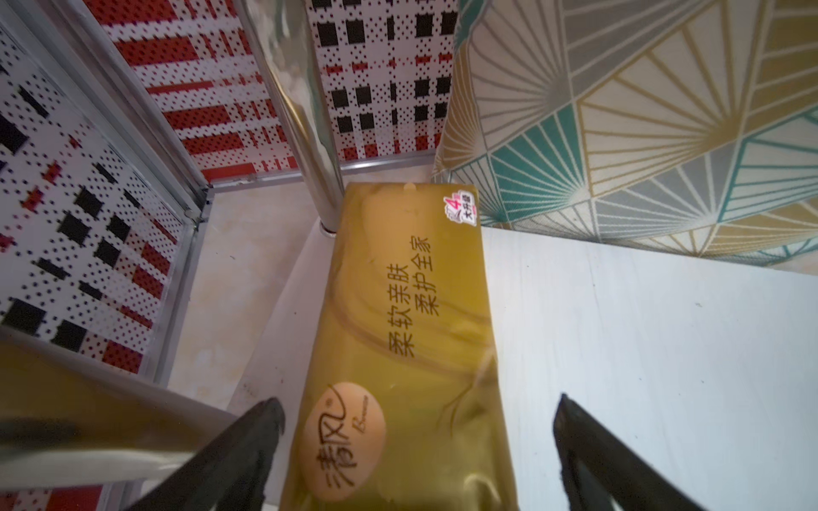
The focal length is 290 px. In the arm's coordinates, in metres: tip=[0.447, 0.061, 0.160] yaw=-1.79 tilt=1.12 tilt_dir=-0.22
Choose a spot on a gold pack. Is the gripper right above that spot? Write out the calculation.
Gold pack: at (407, 331)
Spot straight below the gripper: (413, 419)
Gap right in the picture ≈ -0.002 m
Gap up in the picture ≈ 0.029 m
Picture right, in the arm's axes = (cos(yaw), sin(yaw)) = (cos(-1.79), sin(-1.79)) = (-0.217, -0.976)
Picture up, in the arm's axes = (-sin(yaw), cos(yaw)) = (0.976, -0.217)
Move = gap right × picture right + gap up × picture up = -0.002 × (-0.217, -0.976) + 0.029 × (0.976, -0.217) = (0.029, -0.004) m
Target = tip + move = (0.447, 0.061) + (0.029, -0.004) = (0.476, 0.057) m
Length of the move = √(0.029² + (-0.004)²) = 0.029 m
Lined up (within 0.02 m)? 0.029 ≥ 0.02, so no
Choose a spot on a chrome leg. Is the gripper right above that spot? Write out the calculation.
Chrome leg: at (305, 132)
Spot straight below the gripper: (413, 419)
Gap right in the picture ≈ -0.066 m
Gap up in the picture ≈ 0.144 m
Picture right, in the arm's axes = (cos(yaw), sin(yaw)) = (cos(-1.79), sin(-1.79)) = (-0.217, -0.976)
Picture up, in the arm's axes = (-sin(yaw), cos(yaw)) = (0.976, -0.217)
Move = gap right × picture right + gap up × picture up = -0.066 × (-0.217, -0.976) + 0.144 × (0.976, -0.217) = (0.155, 0.033) m
Target = tip + move = (0.447, 0.061) + (0.155, 0.033) = (0.602, 0.094) m
Length of the move = √(0.155² + 0.033²) = 0.158 m
Lined up (within 0.02 m)? 0.158 ≥ 0.02, so no
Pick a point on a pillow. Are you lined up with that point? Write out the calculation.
Pillow: at (641, 111)
Spot straight below the gripper: (413, 419)
Gap right in the picture ≈ 0.119 m
Gap up in the picture ≈ 0.127 m
Picture right, in the arm's axes = (cos(yaw), sin(yaw)) = (cos(-1.79), sin(-1.79)) = (-0.217, -0.976)
Picture up, in the arm's axes = (-sin(yaw), cos(yaw)) = (0.976, -0.217)
Move = gap right × picture right + gap up × picture up = 0.119 × (-0.217, -0.976) + 0.127 × (0.976, -0.217) = (0.098, -0.144) m
Target = tip + move = (0.447, 0.061) + (0.098, -0.144) = (0.545, -0.083) m
Length of the move = √(0.098² + (-0.144)²) = 0.174 m
Lined up (within 0.02 m)? 0.174 ≥ 0.02, so no
